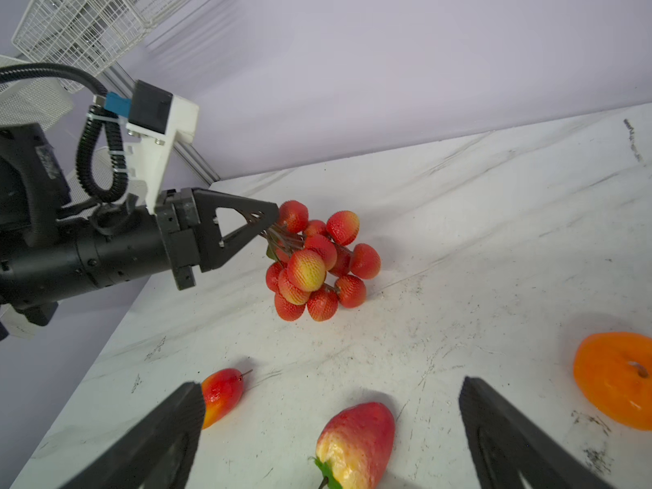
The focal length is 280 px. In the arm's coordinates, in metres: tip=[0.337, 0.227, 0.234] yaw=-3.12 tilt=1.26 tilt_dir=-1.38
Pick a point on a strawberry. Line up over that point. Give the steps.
Strawberry: pixel (353, 449)
Where the gripper would land: (442, 463)
Error right in the picture: about -0.060 m
Error up in the picture: about 0.008 m
Picture right, in the arm's axes = (cos(yaw), sin(yaw)) = (cos(-3.12), sin(-3.12)) = (-1.000, -0.022)
Picture up, in the arm's axes = (-sin(yaw), cos(yaw)) = (0.022, -1.000)
Move = error right * picture right + error up * picture up = -0.060 * (-1.000, -0.022) + 0.008 * (0.022, -1.000) = (0.060, -0.007) m
Target = tip + move = (0.337, 0.227) + (0.060, -0.007) = (0.397, 0.220) m
Length of the move = sqrt(0.060^2 + (-0.007)^2) = 0.060 m
Lined up before the move (within 0.02 m)? 0.060 >= 0.02, so no
